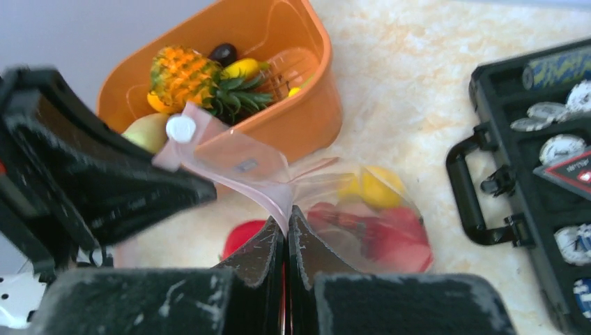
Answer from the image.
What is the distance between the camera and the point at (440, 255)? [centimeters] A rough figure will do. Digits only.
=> 38
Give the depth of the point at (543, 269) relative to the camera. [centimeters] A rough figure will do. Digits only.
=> 31
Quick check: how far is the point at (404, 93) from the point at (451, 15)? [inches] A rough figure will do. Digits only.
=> 7
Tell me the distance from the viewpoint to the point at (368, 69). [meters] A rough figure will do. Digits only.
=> 0.54
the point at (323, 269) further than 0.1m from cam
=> no
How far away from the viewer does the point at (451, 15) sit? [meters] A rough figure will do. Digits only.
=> 0.52
